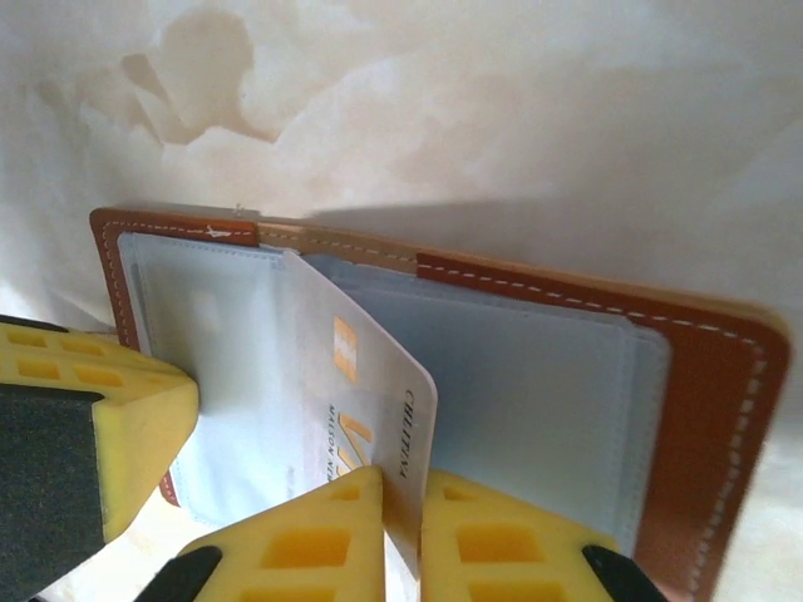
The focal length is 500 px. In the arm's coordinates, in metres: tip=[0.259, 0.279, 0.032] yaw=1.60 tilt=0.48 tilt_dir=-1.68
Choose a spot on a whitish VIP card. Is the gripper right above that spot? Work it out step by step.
Whitish VIP card: at (358, 378)
Where the gripper would land: (441, 440)
Offset right in the image: about -0.012 m
Offset up in the image: about 0.019 m
Image right, in the arm's axes = (cos(yaw), sin(yaw)) = (cos(1.60), sin(1.60)) = (-0.029, 1.000)
Image up, in the arm's axes = (-sin(yaw), cos(yaw)) = (-1.000, -0.029)
Move = offset right * image right + offset up * image up = -0.012 * (-0.029, 1.000) + 0.019 * (-1.000, -0.029) = (-0.019, -0.013) m
New position = tip + move = (0.259, 0.279) + (-0.019, -0.013) = (0.240, 0.266) m
Distance to move = sqrt((-0.019)^2 + (-0.013)^2) = 0.023 m
Lined up (within 0.02 m)? 0.023 >= 0.02, so no
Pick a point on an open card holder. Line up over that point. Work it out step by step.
Open card holder: at (703, 378)
Where the gripper would land: (441, 440)
Offset right in the image: about 0.046 m
Offset up in the image: about 0.025 m
Image right, in the arm's axes = (cos(yaw), sin(yaw)) = (cos(1.60), sin(1.60)) = (-0.029, 1.000)
Image up, in the arm's axes = (-sin(yaw), cos(yaw)) = (-1.000, -0.029)
Move = offset right * image right + offset up * image up = 0.046 * (-0.029, 1.000) + 0.025 * (-1.000, -0.029) = (-0.026, 0.045) m
New position = tip + move = (0.259, 0.279) + (-0.026, 0.045) = (0.233, 0.324) m
Distance to move = sqrt((-0.026)^2 + 0.045^2) = 0.052 m
Lined up before the move (within 0.02 m)? 0.052 >= 0.02, so no
